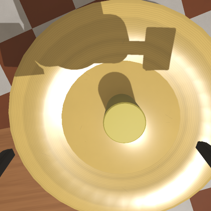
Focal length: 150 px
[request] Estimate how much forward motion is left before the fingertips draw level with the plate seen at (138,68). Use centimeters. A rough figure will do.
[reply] 11 cm
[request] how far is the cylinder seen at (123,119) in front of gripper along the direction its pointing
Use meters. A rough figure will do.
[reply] 0.04 m
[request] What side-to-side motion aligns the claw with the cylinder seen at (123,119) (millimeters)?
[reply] right by 16 mm
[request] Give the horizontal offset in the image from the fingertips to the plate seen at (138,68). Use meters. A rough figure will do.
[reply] right by 0.04 m
